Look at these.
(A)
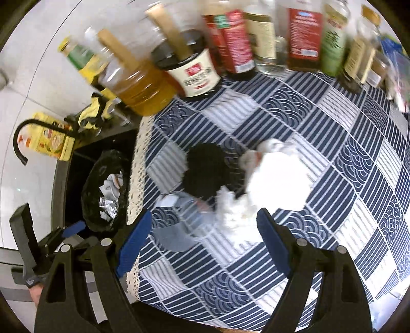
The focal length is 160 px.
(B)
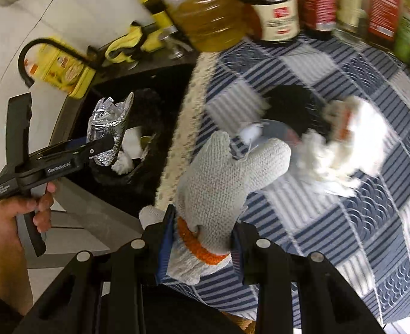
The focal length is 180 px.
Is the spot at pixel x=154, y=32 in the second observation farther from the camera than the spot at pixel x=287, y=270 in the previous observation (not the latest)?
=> Yes
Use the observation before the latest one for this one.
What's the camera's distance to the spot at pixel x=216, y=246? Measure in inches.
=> Roughly 8.3 inches
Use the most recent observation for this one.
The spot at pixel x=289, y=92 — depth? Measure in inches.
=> Roughly 7.4 inches
